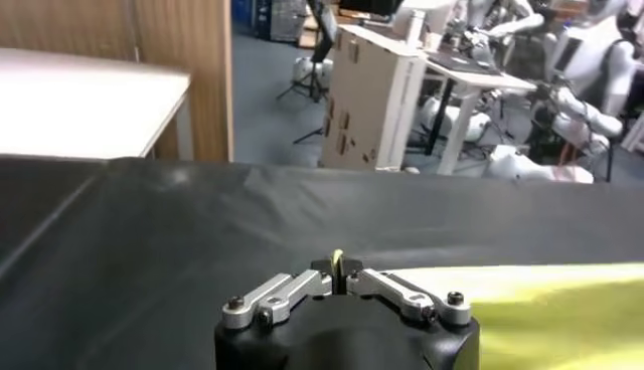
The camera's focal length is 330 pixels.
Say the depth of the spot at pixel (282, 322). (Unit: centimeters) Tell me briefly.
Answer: Close to 15.4 cm.
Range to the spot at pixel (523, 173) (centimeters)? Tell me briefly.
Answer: Maybe 193.9 cm.
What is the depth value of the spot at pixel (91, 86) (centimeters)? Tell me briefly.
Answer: About 74.4 cm.
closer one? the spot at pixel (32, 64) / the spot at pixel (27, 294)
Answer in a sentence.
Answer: Pretty sure it's the spot at pixel (27, 294).
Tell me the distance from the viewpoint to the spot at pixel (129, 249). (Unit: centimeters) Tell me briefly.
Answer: Around 34.5 cm.
